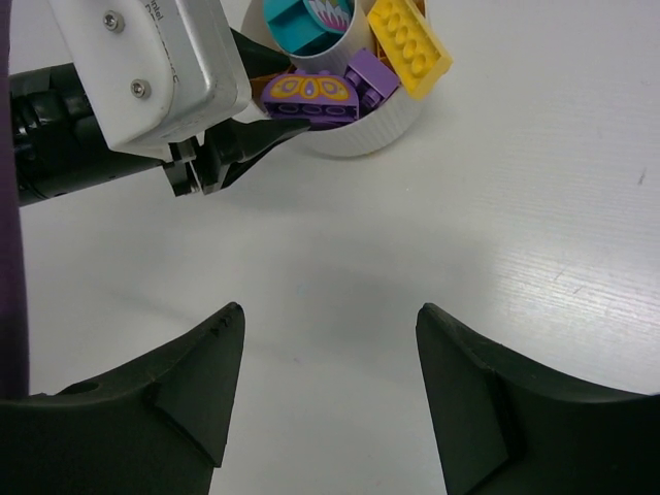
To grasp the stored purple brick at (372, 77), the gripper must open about 3.1 centimeters.
